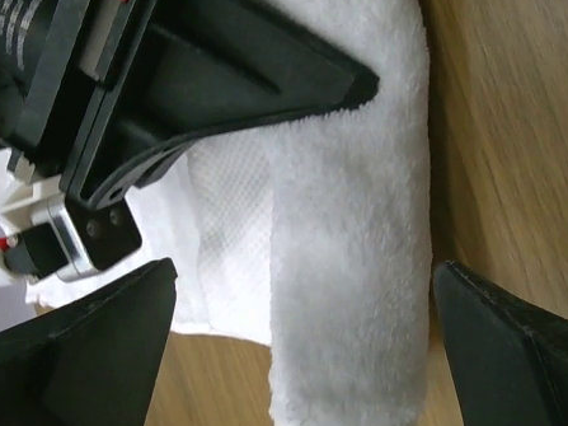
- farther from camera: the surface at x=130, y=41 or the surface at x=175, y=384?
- The surface at x=175, y=384
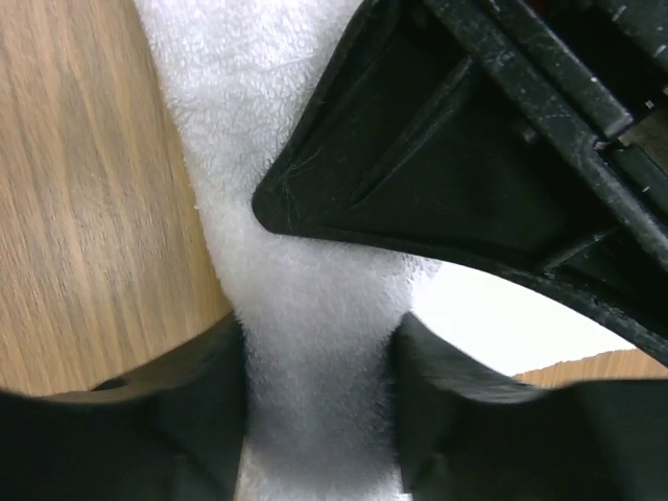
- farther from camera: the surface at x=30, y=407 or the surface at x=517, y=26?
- The surface at x=517, y=26
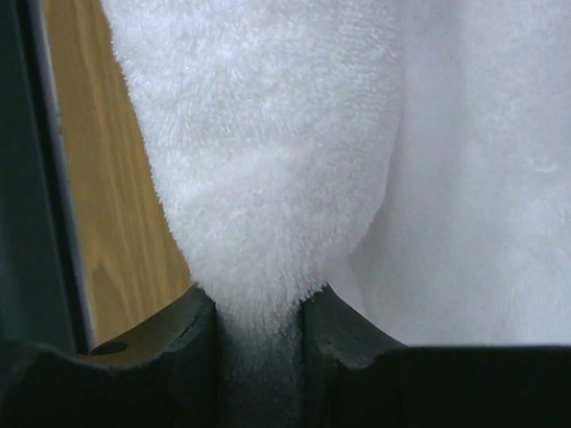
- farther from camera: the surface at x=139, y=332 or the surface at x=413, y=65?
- The surface at x=413, y=65
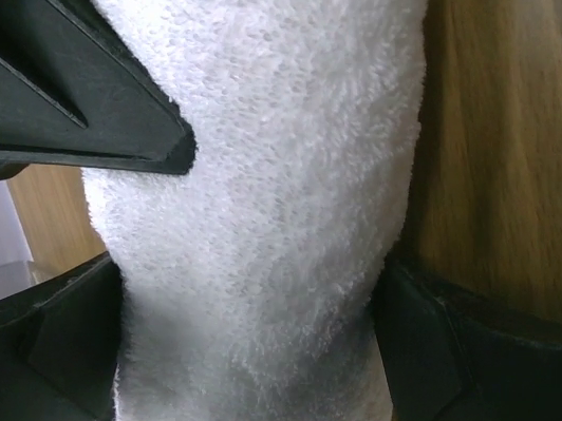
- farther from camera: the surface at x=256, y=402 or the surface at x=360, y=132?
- The surface at x=256, y=402
